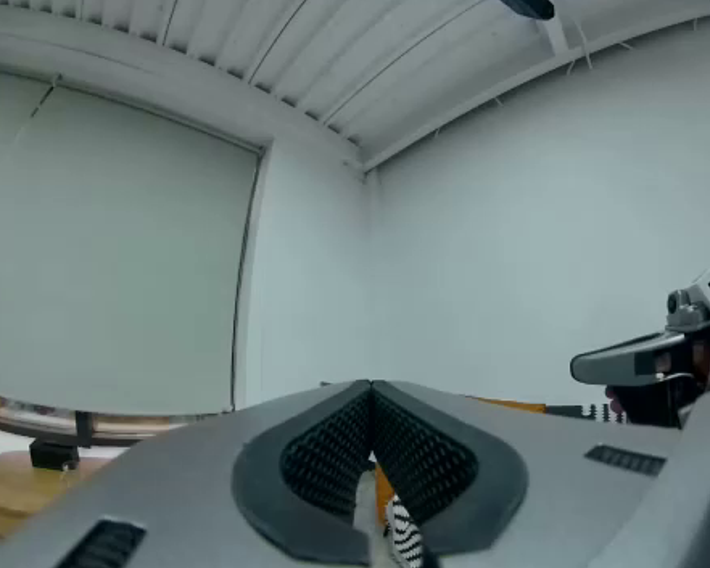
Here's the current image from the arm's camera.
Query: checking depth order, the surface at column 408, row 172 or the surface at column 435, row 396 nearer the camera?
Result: It looks like the surface at column 435, row 396 is nearer.
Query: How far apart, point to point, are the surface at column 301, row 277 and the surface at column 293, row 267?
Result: Roughly 0.09 m in a straight line.
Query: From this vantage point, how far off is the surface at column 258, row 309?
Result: About 1.42 m from the camera.
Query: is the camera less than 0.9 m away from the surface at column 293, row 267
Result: No
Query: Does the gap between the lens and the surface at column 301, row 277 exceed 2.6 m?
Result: No
